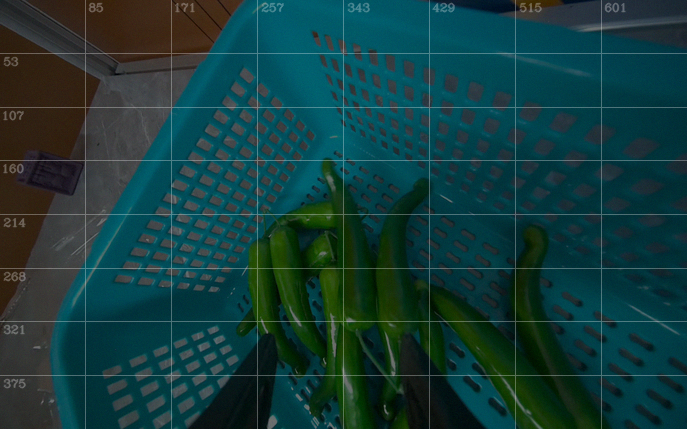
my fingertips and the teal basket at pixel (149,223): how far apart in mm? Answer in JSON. {"estimate_mm": 157}
